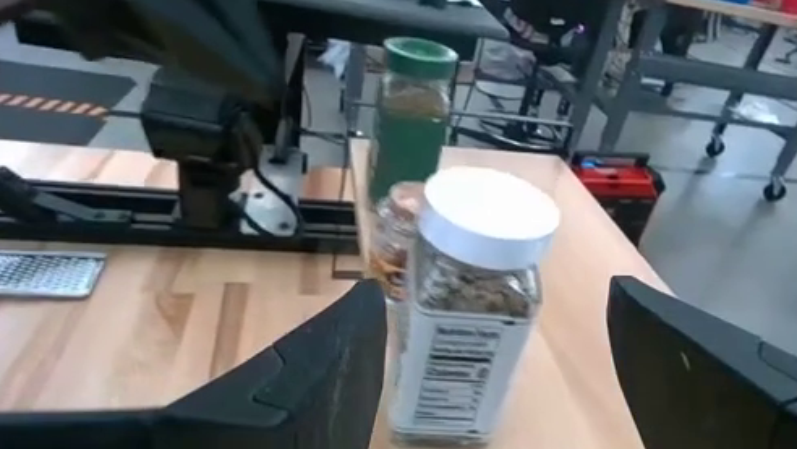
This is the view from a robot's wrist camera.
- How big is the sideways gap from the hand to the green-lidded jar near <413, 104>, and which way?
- Left: 3.4 cm
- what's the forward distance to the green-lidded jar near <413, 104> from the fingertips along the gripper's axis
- About 22.2 cm
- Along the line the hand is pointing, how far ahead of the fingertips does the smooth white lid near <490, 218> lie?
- About 6.0 cm
